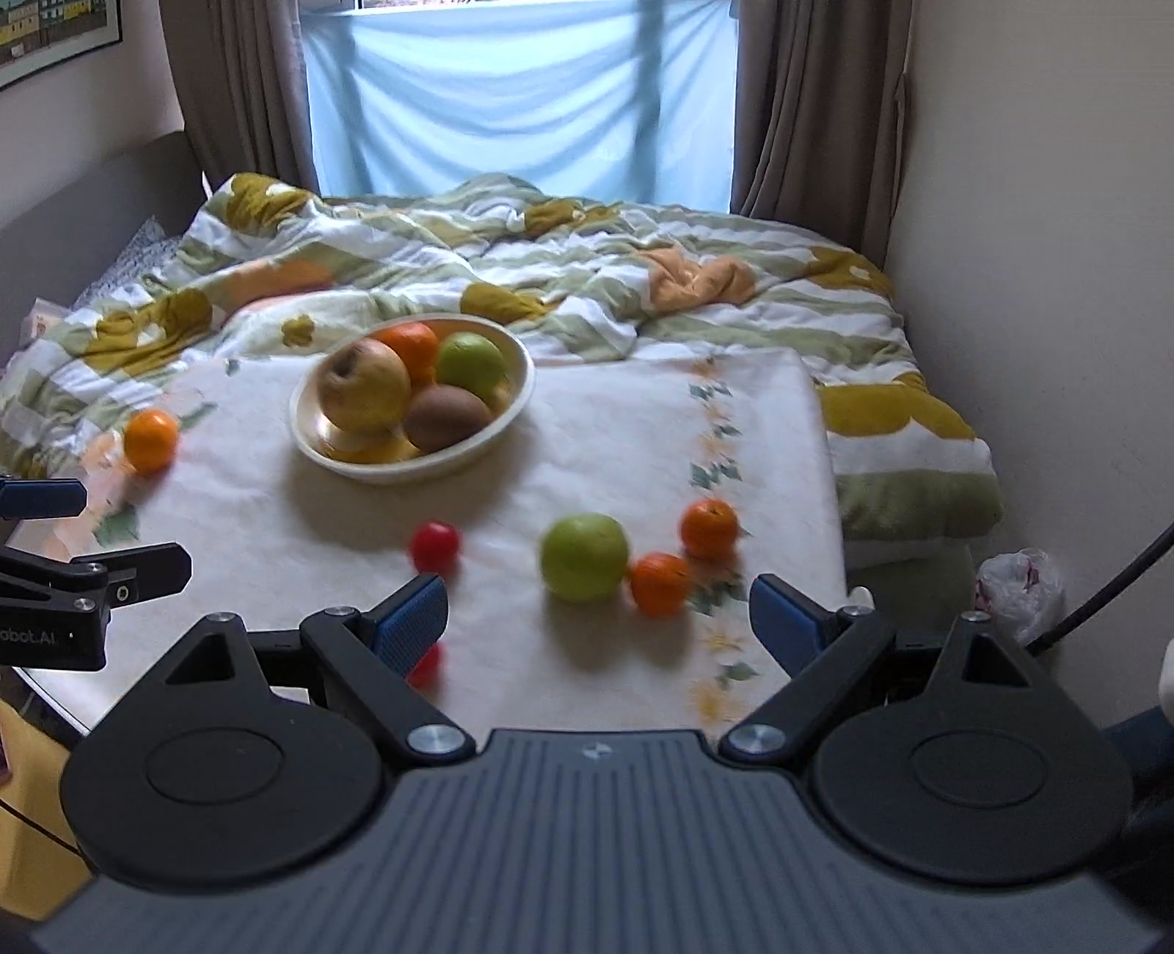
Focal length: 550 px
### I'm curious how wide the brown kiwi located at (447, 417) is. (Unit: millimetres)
Roughly 52 mm

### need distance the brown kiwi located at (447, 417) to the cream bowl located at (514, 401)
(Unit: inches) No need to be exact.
Roughly 3 in

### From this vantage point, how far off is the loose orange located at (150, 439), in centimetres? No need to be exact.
Roughly 35 cm

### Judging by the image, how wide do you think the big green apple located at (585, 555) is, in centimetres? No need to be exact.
Roughly 5 cm

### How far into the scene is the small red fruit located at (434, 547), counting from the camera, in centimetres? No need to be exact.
Roughly 30 cm

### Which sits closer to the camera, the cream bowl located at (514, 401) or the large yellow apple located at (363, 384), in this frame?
The large yellow apple

